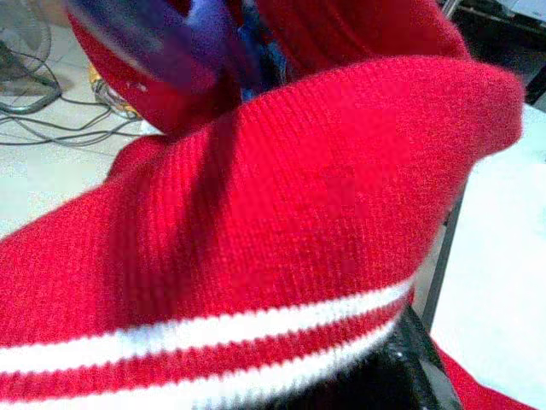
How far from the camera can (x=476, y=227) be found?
320 mm

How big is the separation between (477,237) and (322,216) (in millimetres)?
315

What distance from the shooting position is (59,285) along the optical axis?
5.0cm

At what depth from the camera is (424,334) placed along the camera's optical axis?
64mm

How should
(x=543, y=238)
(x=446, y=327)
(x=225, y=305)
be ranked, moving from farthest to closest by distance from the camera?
(x=543, y=238), (x=446, y=327), (x=225, y=305)

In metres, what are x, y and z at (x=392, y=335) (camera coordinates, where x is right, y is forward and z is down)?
(0.022, 0.062, 0.025)

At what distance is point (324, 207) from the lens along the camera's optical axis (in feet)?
0.171

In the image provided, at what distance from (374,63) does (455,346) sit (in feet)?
0.742

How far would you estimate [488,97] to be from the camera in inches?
2.42

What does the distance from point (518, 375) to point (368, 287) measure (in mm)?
237

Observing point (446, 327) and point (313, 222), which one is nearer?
point (313, 222)

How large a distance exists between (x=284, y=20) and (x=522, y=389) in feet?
0.846

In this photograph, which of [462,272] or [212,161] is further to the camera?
[462,272]

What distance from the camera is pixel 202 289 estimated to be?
5.0 cm

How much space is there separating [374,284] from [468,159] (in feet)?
0.096

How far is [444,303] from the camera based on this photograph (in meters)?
0.244

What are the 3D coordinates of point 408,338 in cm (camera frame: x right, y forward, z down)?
(2.4, 6.1, 2.5)

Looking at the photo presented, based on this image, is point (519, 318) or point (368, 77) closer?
point (368, 77)

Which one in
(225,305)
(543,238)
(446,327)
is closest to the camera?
(225,305)

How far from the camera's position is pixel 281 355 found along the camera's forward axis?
0.052 m

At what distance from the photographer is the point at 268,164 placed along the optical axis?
5.1cm

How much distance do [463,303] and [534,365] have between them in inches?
2.08

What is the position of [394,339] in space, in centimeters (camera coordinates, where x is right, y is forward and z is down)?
(2.2, 6.1, 2.5)
